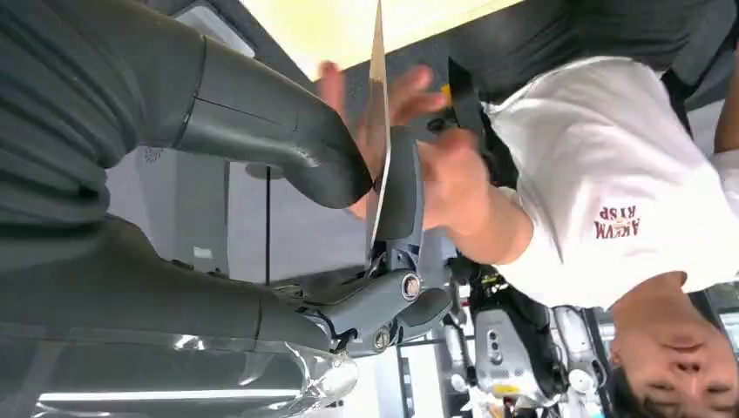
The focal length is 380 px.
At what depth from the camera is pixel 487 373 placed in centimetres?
164.8

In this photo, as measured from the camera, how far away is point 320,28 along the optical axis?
1.751 feet

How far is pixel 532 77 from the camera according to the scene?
69.9 centimetres

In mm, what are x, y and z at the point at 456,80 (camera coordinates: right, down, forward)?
(182, -278, 797)

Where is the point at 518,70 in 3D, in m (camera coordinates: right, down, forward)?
(0.274, -0.259, 0.691)

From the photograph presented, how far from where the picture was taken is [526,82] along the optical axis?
2.324ft

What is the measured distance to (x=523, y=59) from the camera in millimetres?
675

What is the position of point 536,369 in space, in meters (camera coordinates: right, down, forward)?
(0.688, 0.655, 1.550)

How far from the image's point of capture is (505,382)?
5.193 feet

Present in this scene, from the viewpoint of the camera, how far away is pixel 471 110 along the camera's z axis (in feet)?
2.567

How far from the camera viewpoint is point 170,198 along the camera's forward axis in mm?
1089

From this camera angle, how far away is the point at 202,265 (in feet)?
3.639
